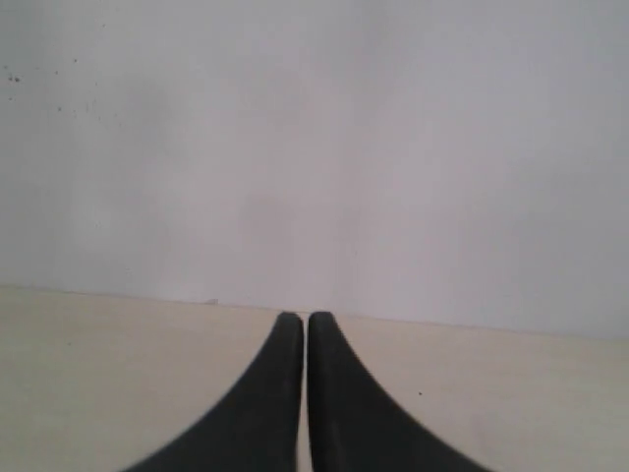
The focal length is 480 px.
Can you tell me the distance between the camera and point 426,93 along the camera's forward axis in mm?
589

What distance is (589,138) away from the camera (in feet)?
1.900

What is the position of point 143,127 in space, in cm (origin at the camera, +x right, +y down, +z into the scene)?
(-22.8, -11.9, 65.6)

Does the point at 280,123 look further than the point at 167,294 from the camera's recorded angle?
No

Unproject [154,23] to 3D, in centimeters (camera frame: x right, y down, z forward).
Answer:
(-19.8, -24.1, 61.2)

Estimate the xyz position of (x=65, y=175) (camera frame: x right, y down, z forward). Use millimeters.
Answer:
(-350, -57, 691)

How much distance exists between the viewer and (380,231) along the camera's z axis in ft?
2.115

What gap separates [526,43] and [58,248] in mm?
685

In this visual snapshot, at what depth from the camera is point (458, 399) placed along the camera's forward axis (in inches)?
20.01

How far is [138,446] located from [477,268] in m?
0.446

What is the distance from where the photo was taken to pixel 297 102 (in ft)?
2.015

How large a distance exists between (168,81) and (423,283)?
430 millimetres

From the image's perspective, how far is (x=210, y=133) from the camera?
0.644m

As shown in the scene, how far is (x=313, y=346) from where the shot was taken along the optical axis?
0.321 ft

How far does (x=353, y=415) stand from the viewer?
0.240 ft

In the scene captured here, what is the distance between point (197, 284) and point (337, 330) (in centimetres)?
63.5

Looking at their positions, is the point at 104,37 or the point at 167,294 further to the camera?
the point at 167,294

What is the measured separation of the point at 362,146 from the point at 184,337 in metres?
0.333

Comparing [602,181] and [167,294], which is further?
[167,294]

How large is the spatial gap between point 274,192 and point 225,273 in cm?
14.4

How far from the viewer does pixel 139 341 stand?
1.993 ft
